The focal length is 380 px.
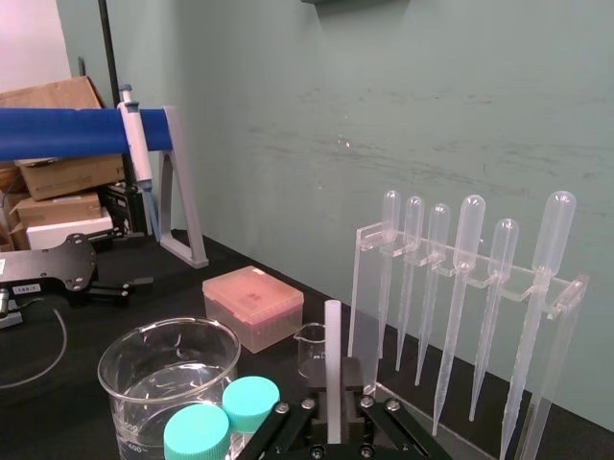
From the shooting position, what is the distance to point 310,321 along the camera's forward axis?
1.716 feet

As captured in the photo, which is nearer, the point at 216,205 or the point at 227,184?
the point at 227,184

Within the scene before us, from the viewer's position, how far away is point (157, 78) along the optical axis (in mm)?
1407

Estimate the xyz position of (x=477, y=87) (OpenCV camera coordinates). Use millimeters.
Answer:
(271, -243, 612)

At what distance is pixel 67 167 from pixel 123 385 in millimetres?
1650

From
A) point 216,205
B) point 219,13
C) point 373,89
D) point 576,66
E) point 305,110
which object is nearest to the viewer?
point 576,66

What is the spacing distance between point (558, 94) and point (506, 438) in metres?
0.487

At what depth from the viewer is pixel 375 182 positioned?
80.3cm

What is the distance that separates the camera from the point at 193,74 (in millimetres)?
1223

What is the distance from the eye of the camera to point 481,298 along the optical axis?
65.7cm

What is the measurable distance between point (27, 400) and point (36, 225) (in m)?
1.440

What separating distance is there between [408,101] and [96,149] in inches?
21.13

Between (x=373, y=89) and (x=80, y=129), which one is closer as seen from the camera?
(x=80, y=129)

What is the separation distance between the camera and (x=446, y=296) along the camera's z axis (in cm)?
67.9

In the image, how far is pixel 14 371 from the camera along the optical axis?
1.363 feet

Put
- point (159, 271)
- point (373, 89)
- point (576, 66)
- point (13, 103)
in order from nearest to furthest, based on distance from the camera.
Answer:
point (576, 66) < point (159, 271) < point (373, 89) < point (13, 103)

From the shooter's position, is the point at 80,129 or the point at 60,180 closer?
the point at 80,129

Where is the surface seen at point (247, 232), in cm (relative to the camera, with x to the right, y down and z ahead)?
(-20.1, -1.2, 121.0)

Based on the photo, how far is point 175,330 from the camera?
30.7 cm

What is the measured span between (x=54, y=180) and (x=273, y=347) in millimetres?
1575

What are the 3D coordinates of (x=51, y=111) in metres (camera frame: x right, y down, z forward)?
(-0.360, -0.173, 0.519)

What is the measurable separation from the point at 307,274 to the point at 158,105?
936 millimetres

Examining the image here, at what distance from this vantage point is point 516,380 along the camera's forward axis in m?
0.254
